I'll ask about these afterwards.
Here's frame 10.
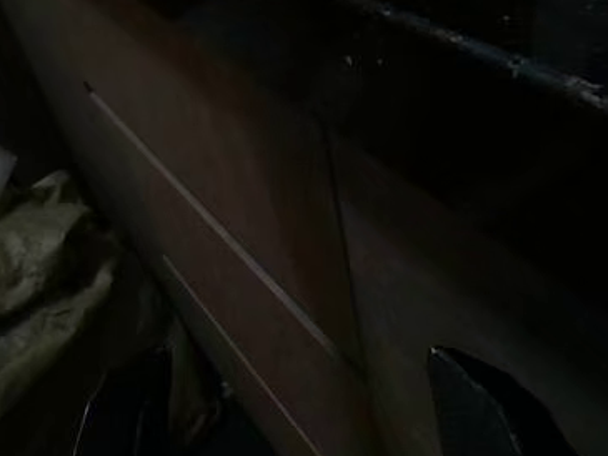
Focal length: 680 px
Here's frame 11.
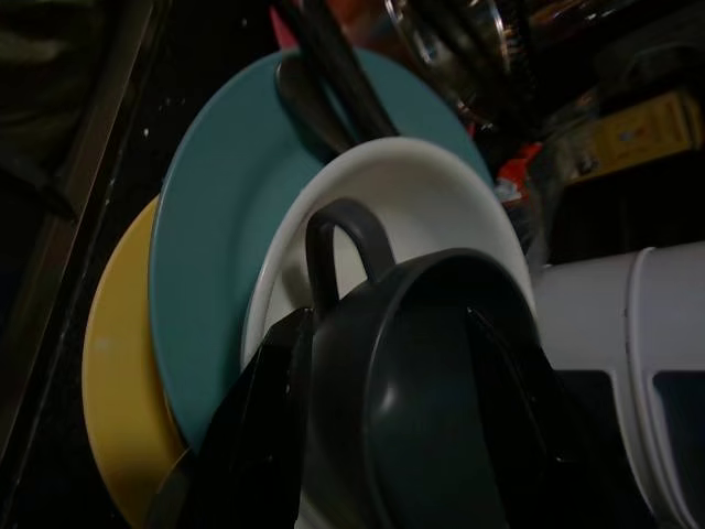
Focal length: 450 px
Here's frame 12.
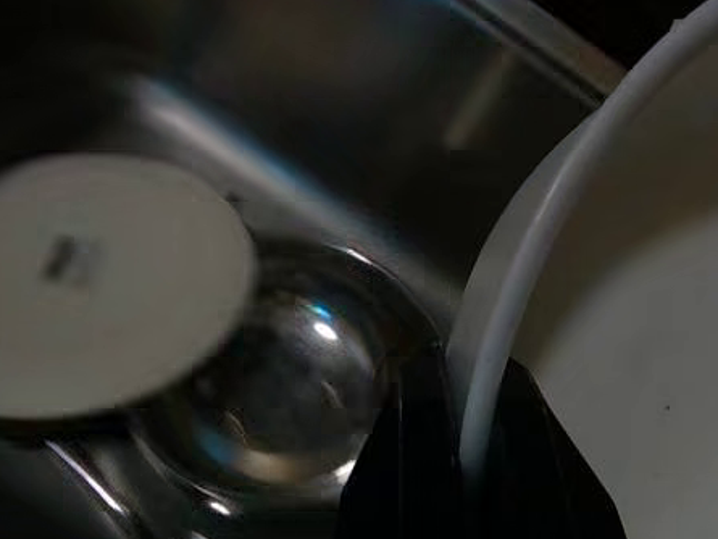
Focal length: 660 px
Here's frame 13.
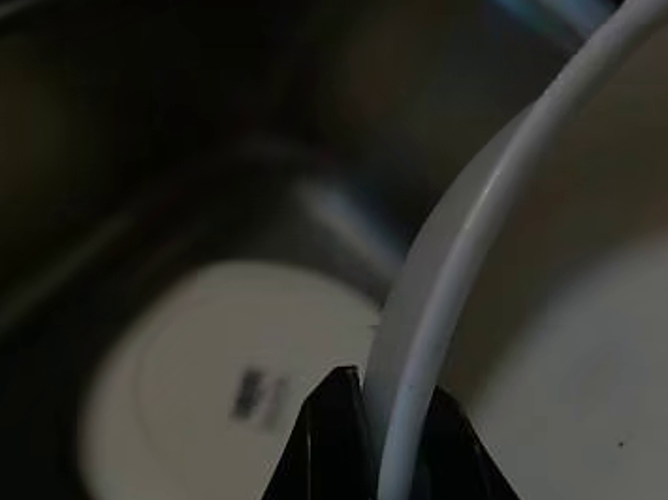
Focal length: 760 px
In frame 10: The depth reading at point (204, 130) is 396 millimeters.
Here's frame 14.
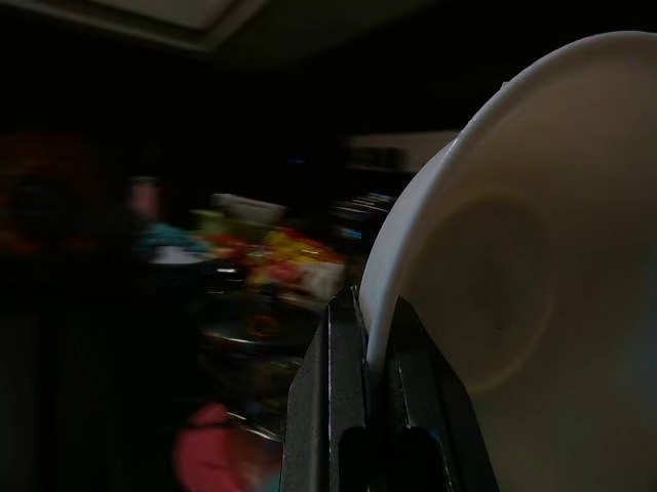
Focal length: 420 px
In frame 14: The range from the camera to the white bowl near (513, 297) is 142 millimeters.
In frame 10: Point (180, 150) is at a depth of 473 millimeters.
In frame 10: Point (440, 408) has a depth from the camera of 108 millimeters.
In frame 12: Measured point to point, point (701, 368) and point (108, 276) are 321 millimeters apart.
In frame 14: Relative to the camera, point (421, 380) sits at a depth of 69 millimeters.
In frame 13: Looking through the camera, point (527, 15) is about 384 millimeters away.
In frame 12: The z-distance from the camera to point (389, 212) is 466 millimeters.
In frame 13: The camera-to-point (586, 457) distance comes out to 136 millimeters.
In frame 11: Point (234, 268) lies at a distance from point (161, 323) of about 36 millimeters.
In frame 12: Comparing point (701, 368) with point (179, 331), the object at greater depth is point (179, 331).
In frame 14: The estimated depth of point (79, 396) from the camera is 904 millimeters.
